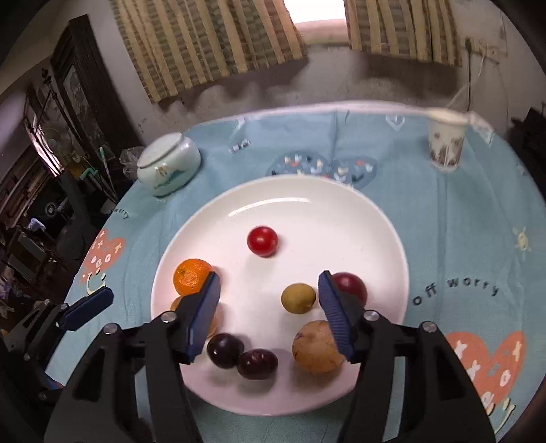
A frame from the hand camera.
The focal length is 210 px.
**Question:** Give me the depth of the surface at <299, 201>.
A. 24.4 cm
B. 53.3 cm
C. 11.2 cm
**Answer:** A

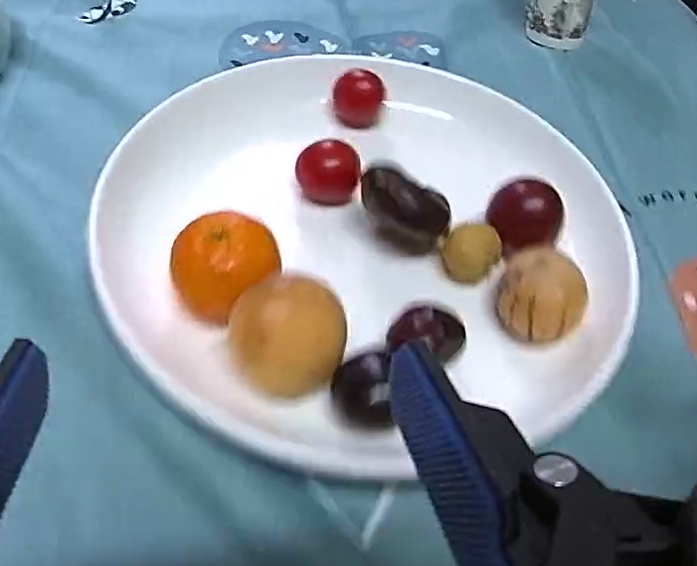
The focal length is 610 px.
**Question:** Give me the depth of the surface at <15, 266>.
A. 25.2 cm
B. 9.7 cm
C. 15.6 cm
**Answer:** A

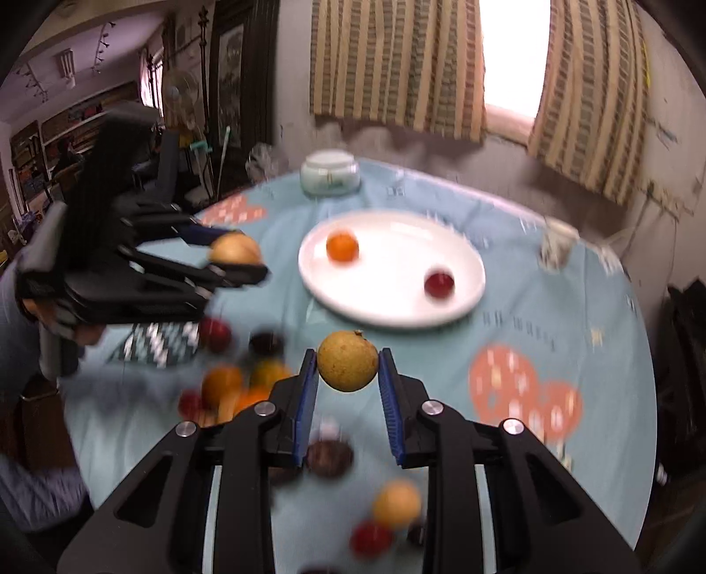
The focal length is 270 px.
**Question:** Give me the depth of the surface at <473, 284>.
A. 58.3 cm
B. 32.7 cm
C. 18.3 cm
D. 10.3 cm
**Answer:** B

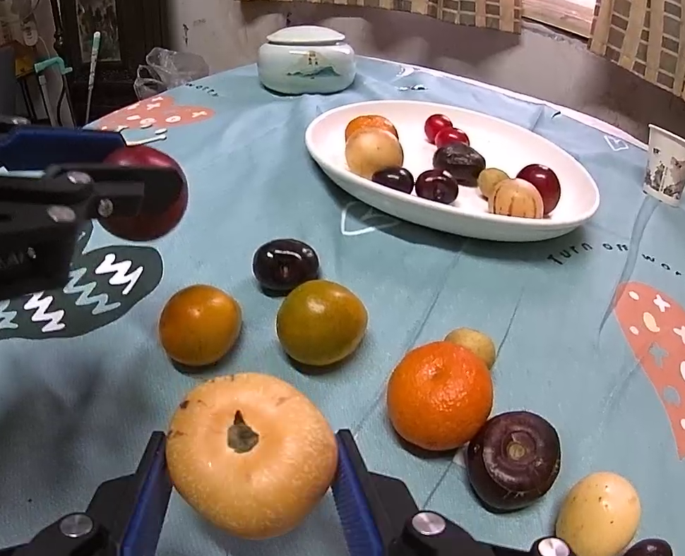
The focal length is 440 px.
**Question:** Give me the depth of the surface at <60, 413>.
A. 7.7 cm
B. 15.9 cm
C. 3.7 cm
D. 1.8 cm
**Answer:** B

